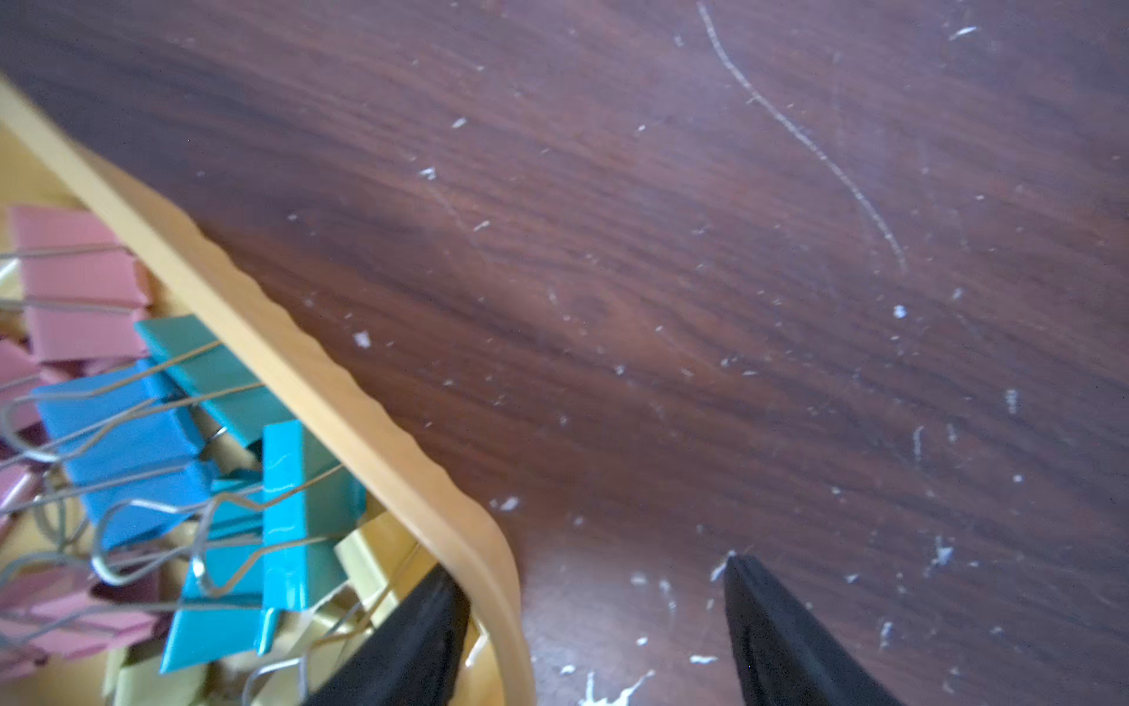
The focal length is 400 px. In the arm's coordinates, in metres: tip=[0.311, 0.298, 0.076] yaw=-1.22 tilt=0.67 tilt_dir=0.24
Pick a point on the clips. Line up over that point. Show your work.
Clips: at (134, 428)
Going straight down, the gripper lands at: (568, 530)
Error right in the image ≈ -0.137 m
Error up in the image ≈ 0.033 m
Image right, in the arm's axes = (cos(yaw), sin(yaw)) = (cos(-1.22), sin(-1.22)) = (0.344, -0.939)
Image up, in the arm's axes = (-sin(yaw), cos(yaw)) = (0.939, 0.344)
Move = error right × image right + error up × image up = -0.137 × (0.344, -0.939) + 0.033 × (0.939, 0.344) = (-0.016, 0.140) m
Goal = tip + move = (0.311, 0.298) + (-0.016, 0.140) = (0.295, 0.438) m
Distance to move = √((-0.016)² + 0.140²) = 0.141 m
Lined up already (within 0.02 m)? 0.141 ≥ 0.02, so no
